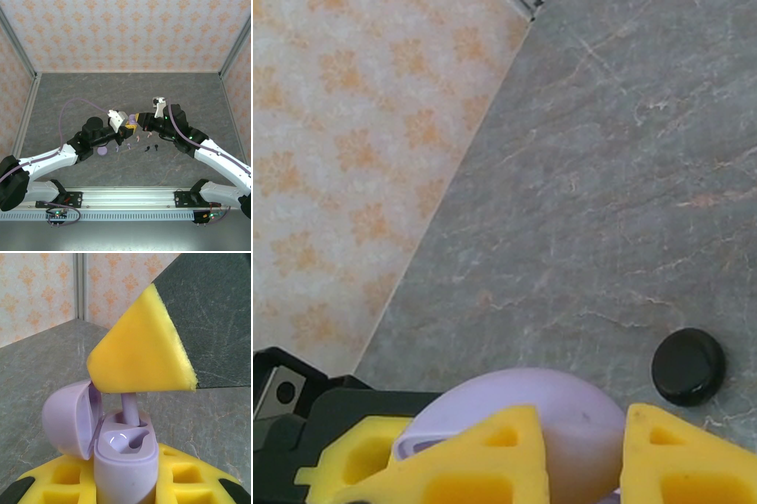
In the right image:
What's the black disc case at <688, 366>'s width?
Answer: 4.7 cm
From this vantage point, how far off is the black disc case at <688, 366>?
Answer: 35.4 cm
